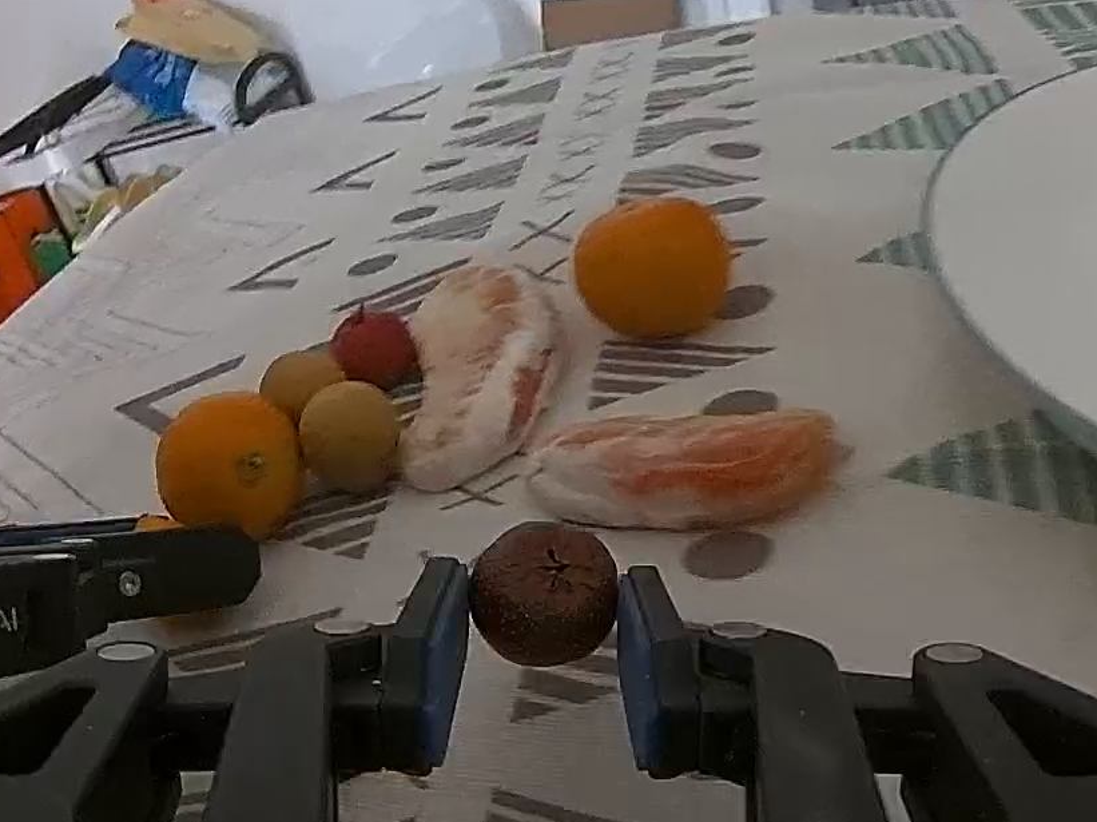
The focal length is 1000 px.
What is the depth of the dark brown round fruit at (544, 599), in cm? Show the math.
Real size ≈ 2.0 cm
Edges: (544, 521), (544, 667)
Apparent size = 667 - 521 = 146 px
Distance from the camera = focal length × real size / apparent size = 1000 × 2.0 / 146 = 13.7 cm
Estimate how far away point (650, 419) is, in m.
0.231
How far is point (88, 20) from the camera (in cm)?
194.1
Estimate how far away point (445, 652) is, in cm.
10.6
